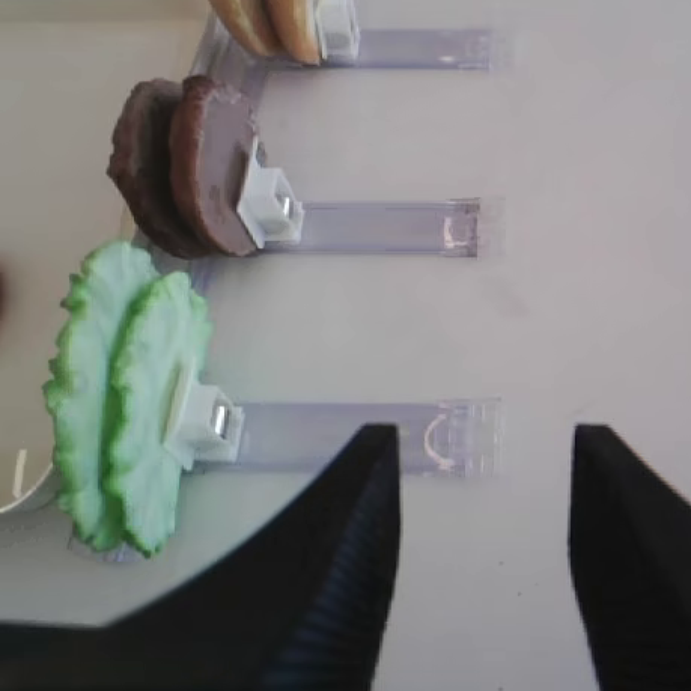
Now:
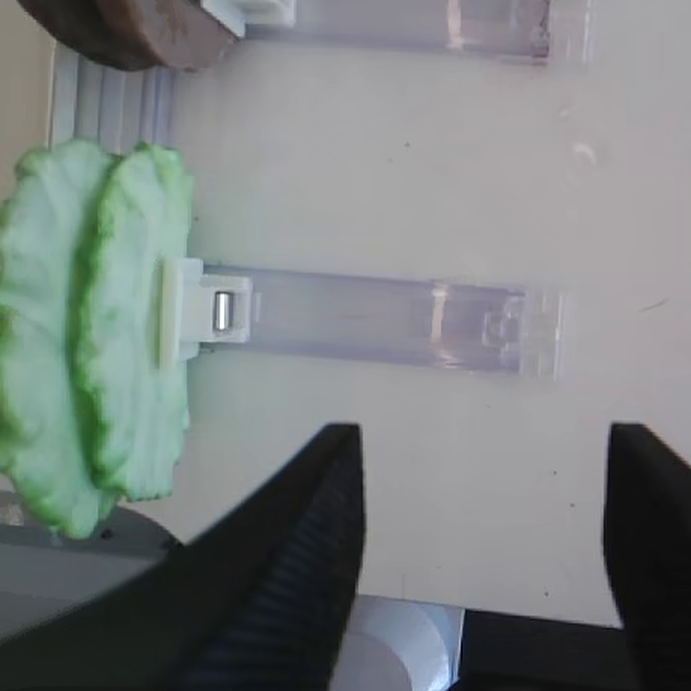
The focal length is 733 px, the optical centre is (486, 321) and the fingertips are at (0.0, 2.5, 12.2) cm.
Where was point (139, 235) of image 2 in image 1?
[171, 322]
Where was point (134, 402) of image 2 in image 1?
[139, 456]
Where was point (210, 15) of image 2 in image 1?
[241, 221]
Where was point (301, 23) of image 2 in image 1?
[305, 241]
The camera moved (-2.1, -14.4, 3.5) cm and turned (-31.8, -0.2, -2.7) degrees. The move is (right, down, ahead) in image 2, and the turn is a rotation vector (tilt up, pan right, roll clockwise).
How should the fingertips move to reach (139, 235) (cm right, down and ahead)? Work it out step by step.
Same point in image 1: (171, 322)
Lens distortion: small
Without the rotation = (171, 322) rotated by (31.8, 0.2, 2.7) degrees = (128, -151)
Parallax in y = -151 − 235 = -386 px
Pixels from centre = -151 − 321 = -472 px
Depth = (focal length × move down − pixels from centre × move ahead) ÷ parallax = (733 × (-14.4) − (-472) × 3.5) ÷ (-386) = (-10555.2 − (-1652)) ÷ (-386) = -8903.2 ÷ (-386) = 23.1 cm
Right of the camera = (x − centre x) × depth ÷ focal length = (139 − 486) × 23.1 ÷ 733 = -10.9 cm
Down from the camera = (y − centre y) × depth ÷ focal length = (235 − 321) × 23.1 ÷ 733 = -2.7 cm
From the fingertips = (right, down, depth) − fingertips = (-10.9, -2.7, 23.1) − (0.0, 2.5, 12.2) = (-10.9, -5.2, 10.9) cm
Between the fingers? no
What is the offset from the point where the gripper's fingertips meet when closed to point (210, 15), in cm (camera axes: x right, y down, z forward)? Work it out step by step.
Same point in image 1: (241, 221)
Lens distortion: small
Without the rotation = (241, 221) rotated by (31.8, 0.2, 2.7) degrees = (191, -301)
Parallax in y = -301 − 15 = -316 px
Pixels from centre = -301 − 321 = -622 px
Depth = (focal length × move down − pixels from centre × move ahead) ÷ parallax = (733 × (-14.4) − (-622) × 3.5) ÷ (-316) = (-10555.2 − (-2177)) ÷ (-316) = -8378.2 ÷ (-316) = 26.5 cm
Right of the camera ≈ -9.9 cm
Down from the camera ≈ -11.0 cm
From the fingertips = (right, down, depth) − fingertips = (-9.9, -11.0, 26.5) − (0.0, 2.5, 12.2) = (-9.9, -13.5, 14.3) cm
Between the fingers? no
